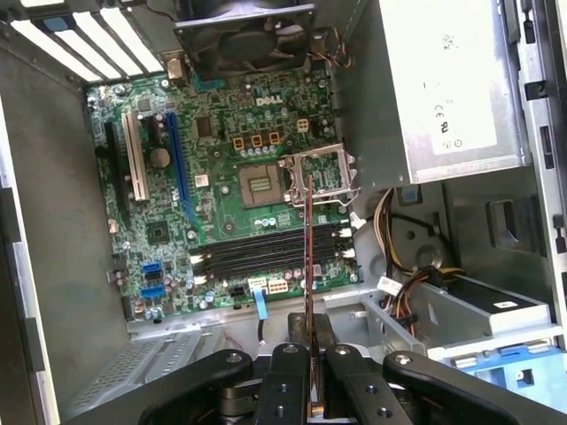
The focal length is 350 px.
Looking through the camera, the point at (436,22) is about 22 cm away.
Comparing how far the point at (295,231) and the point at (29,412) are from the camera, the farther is the point at (295,231).
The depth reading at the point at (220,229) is 36 cm.
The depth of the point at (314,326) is 15 cm.
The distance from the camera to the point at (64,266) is 28 cm.
